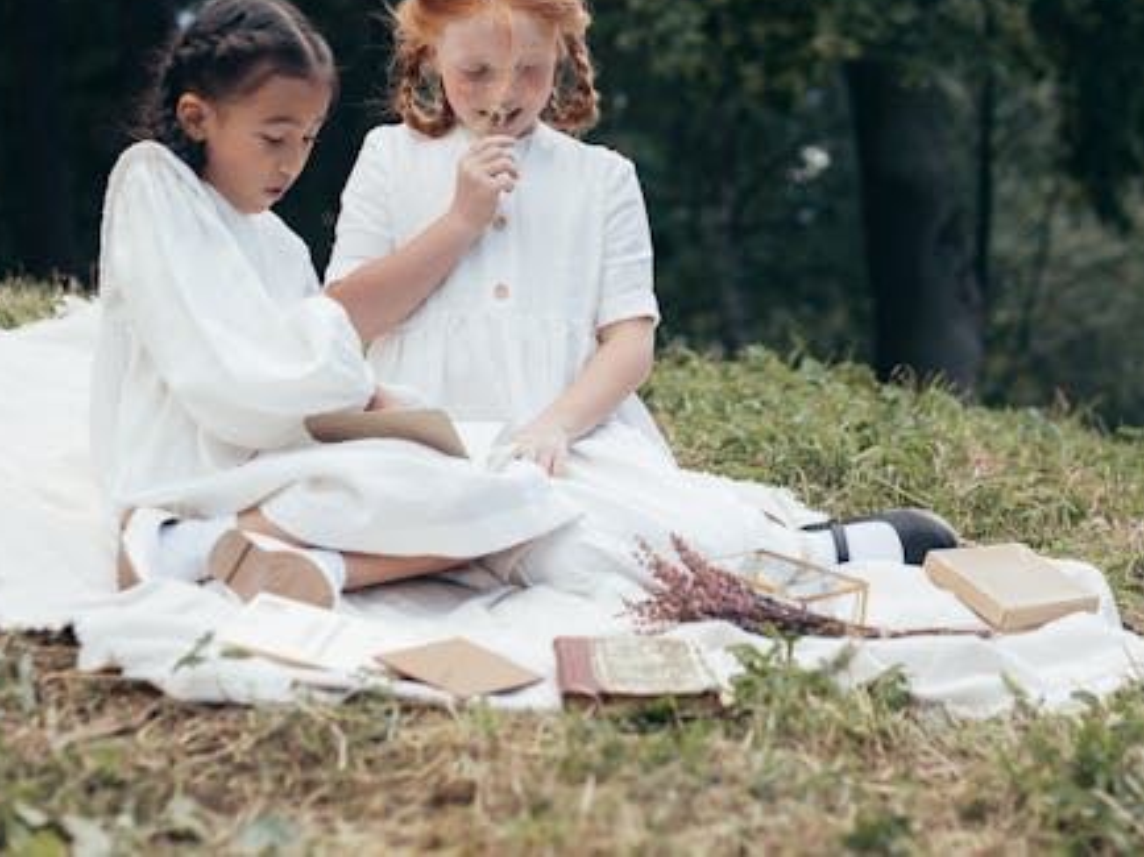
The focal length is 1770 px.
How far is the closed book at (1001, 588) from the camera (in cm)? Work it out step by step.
Edges: (924, 564), (1099, 604)
True size: about 39.4 cm
Size in pixels = sqrt((1099 - 924)^2 + (604 - 564)^2) = 180 px
Distance = focal length * true size / size in pixels = 1770 * 39.4 / 180 = 387.4 cm
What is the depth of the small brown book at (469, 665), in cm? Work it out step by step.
Edges: (377, 657), (542, 679)
True size: about 29.9 cm
Size in pixels = sqrt((542 - 377)^2 + (679 - 657)^2) = 166 px
Distance = focal length * true size / size in pixels = 1770 * 29.9 / 166 = 318.8 cm
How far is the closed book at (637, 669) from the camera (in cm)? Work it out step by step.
Edges: (555, 665), (712, 666)
True size: about 28.5 cm
Size in pixels = sqrt((712 - 555)^2 + (666 - 665)^2) = 157 px
Distance = focal length * true size / size in pixels = 1770 * 28.5 / 157 = 321.3 cm
